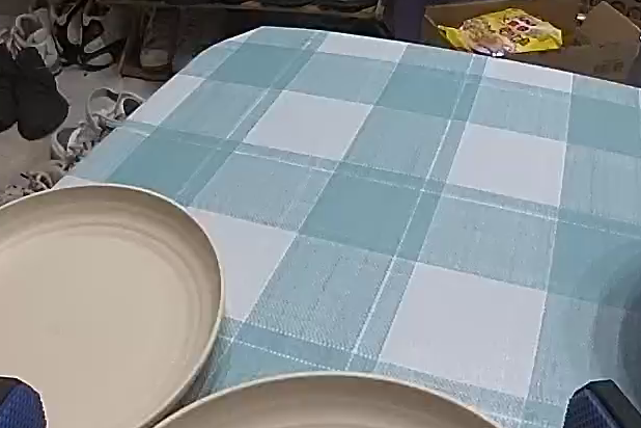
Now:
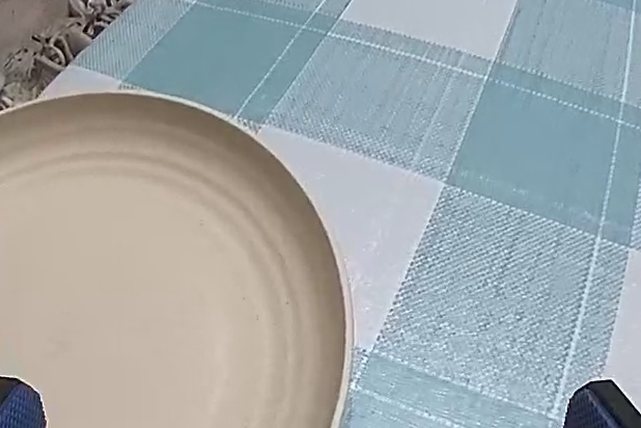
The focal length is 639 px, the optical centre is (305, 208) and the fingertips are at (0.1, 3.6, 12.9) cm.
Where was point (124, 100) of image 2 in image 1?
[104, 190]
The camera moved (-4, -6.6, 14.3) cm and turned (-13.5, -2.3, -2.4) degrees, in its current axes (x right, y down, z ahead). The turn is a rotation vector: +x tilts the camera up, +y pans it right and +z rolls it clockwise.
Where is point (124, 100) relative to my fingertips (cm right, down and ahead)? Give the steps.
In image 1: (104, 190)
Lens distortion: small
Corrected for the turn = (104, 190) rotated by (13.5, 2.3, 2.4) degrees = (129, 28)
Shift in y = 28 − 100 = -72 px
Pixels from centre = 28 − 208 = -180 px
Depth = (focal length × move down − pixels from centre × move ahead) / shift = (639 × (-6.6) − (-180) × 14.3) / (-72) = (-4217.4 − (-2574)) / (-72) = -1643.4 / (-72) = 22.8 cm
Right of the camera ≈ -6.7 cm
Down from the camera ≈ -4.0 cm
From the fingertips = (right, down, depth) − fingertips = (-6.7, -4.0, 22.8) − (0.1, 3.6, 12.9) = (-6.8, -7.6, 9.9) cm
Between the fingers? no
